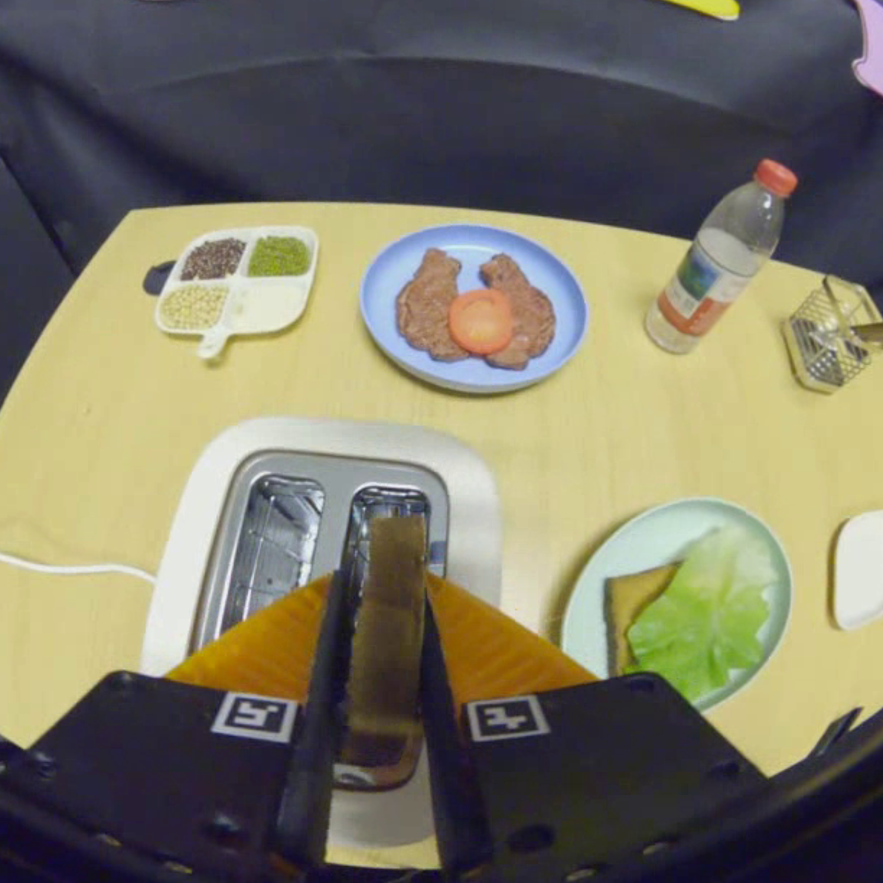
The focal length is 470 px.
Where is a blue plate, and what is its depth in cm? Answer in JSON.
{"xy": [469, 243], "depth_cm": 46.3}
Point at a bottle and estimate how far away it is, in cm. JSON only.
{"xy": [739, 235], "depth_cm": 26.7}
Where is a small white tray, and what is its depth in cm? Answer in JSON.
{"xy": [264, 300], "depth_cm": 42.0}
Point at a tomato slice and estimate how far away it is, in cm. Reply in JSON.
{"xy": [482, 308], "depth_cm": 39.5}
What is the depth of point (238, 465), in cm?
16.8
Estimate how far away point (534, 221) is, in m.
0.534
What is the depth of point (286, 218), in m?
0.532
